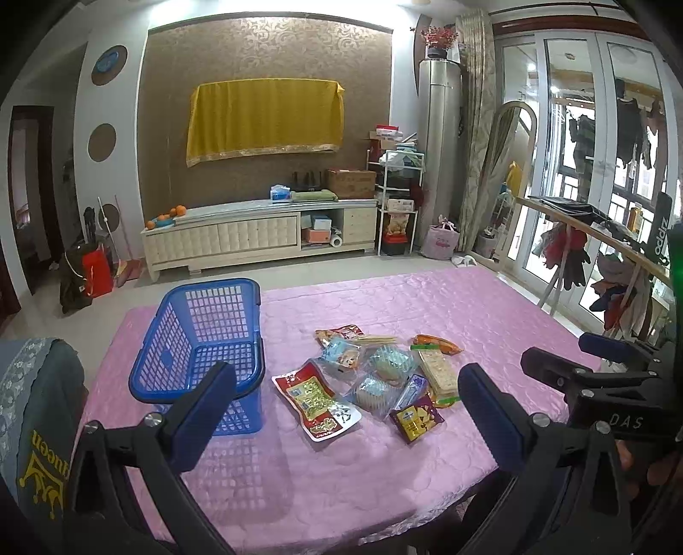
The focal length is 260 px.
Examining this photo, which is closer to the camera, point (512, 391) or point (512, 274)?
point (512, 391)

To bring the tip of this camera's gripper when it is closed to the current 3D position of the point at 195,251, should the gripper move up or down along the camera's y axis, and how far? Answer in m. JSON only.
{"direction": "up", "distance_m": 0.261}

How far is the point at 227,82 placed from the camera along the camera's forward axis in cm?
125.7

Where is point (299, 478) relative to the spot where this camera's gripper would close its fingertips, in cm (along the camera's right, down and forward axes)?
(-5.4, 19.8, 11.9)

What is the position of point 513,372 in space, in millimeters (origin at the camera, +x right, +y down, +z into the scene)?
(319, 163, 398)

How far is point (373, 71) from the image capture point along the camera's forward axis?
1.57m

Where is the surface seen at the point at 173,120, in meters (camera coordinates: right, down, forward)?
(-1.227, -1.183, 1.294)

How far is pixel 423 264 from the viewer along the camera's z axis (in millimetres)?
1898

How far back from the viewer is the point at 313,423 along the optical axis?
317 mm

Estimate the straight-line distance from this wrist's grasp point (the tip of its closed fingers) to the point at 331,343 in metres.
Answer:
0.31

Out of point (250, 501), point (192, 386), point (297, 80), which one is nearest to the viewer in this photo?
point (250, 501)

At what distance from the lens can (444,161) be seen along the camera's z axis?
5.788 feet

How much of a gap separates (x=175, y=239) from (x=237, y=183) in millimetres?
620

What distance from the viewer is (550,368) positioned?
10.1cm

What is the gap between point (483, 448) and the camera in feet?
0.90

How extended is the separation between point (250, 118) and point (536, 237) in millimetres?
2302

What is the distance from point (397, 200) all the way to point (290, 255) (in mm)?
863

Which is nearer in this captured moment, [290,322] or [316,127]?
[290,322]

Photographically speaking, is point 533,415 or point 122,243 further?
point 122,243

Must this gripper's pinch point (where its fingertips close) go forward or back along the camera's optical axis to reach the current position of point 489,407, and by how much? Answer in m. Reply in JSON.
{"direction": "back", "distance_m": 0.054}

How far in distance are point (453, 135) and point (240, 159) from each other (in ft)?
5.38

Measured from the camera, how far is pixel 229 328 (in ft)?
1.50

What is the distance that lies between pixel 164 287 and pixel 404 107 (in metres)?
2.30

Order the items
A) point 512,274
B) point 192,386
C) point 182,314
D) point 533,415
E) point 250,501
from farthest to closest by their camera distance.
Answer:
1. point 512,274
2. point 182,314
3. point 192,386
4. point 250,501
5. point 533,415

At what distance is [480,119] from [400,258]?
1.34 m

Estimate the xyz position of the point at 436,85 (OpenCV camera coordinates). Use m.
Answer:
(0.703, -1.530, 1.478)

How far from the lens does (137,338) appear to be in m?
0.45
